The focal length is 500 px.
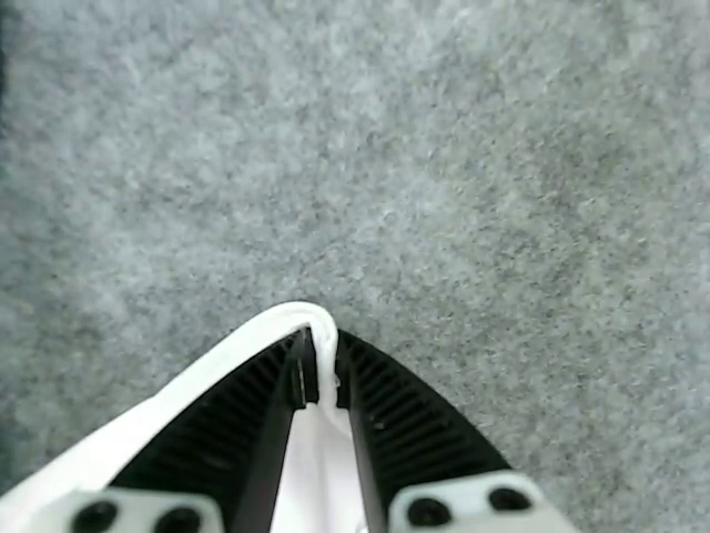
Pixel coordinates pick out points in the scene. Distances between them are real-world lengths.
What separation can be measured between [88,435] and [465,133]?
11.2 centimetres

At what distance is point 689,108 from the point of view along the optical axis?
11.6 cm

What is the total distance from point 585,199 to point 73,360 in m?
0.124

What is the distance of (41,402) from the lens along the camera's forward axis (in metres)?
0.117

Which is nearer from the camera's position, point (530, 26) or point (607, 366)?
point (530, 26)

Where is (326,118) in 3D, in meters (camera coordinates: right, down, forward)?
(-0.003, -0.030, 0.107)

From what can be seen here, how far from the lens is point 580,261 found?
0.408ft

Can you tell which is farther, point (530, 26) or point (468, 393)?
point (468, 393)

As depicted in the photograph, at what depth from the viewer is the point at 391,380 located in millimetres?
106

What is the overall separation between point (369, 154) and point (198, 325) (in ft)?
0.181

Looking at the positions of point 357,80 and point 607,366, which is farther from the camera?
point 607,366

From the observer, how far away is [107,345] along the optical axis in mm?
115

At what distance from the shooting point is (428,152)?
0.112 metres

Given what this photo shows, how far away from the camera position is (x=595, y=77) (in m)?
0.111

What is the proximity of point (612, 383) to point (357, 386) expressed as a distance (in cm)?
7.6

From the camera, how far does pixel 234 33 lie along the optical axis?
0.100 metres

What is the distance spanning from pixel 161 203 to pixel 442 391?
0.082 meters

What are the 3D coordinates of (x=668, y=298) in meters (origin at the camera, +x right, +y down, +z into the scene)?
(0.084, 0.010, 0.130)

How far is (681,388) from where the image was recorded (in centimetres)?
14.0

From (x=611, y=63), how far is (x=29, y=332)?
0.463 ft

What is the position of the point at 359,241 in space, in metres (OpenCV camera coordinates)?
(0.004, -0.004, 0.116)
